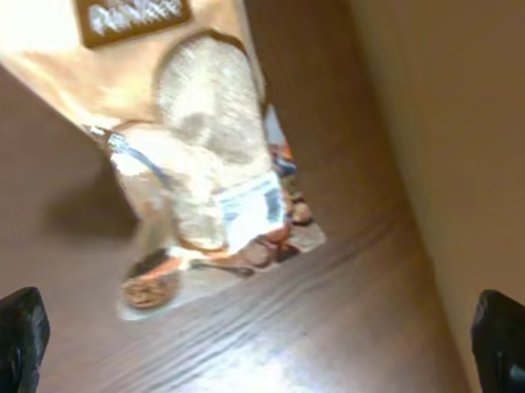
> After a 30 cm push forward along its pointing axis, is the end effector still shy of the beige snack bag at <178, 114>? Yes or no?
no
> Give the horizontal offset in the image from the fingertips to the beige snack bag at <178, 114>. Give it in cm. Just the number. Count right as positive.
-4.7
